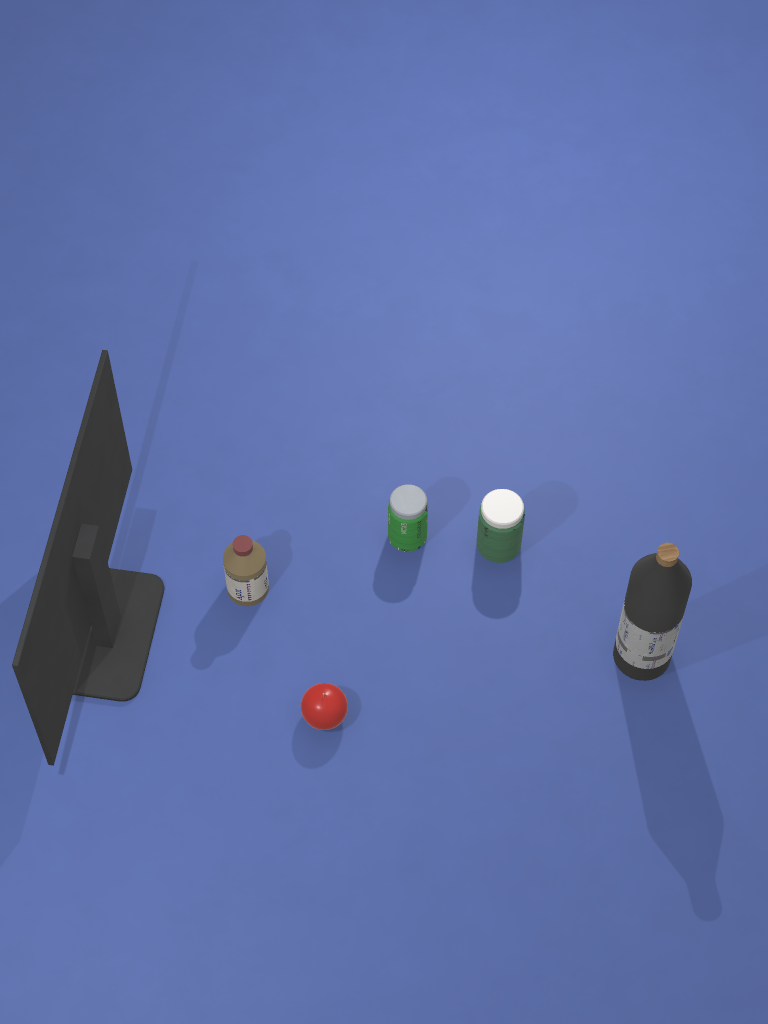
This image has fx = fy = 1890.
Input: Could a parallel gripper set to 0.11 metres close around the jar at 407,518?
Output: Yes
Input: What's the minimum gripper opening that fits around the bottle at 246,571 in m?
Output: roughly 0.06 metres
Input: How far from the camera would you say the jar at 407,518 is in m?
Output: Maybe 2.89 metres.
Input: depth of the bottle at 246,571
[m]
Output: The camera is 2.84 metres from the bottle at 246,571.
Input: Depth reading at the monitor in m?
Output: Approximately 2.71 metres.
